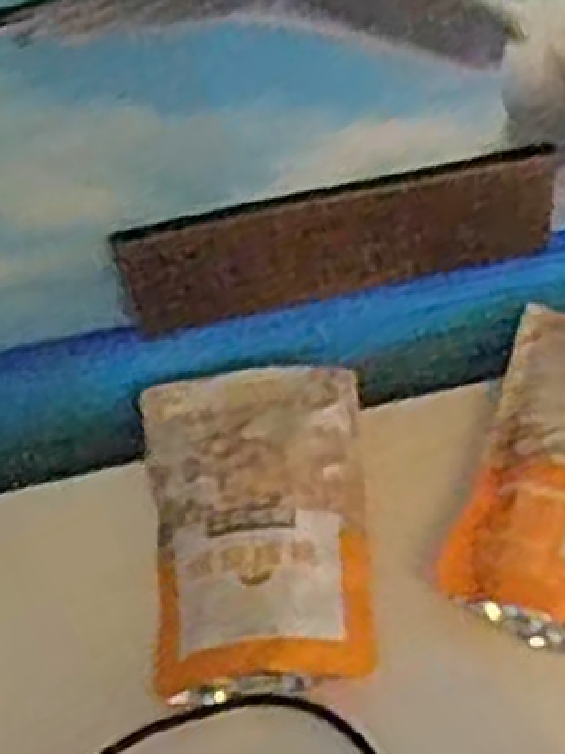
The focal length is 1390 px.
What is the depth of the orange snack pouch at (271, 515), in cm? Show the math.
Endpoints: (256, 367), (256, 690)
True size ≈ 19.5 cm
Apparent size = 690 − 367 = 323 px
Depth = focal length × true size / apparent size = 1390 × 19.5 / 323 = 83.9 cm
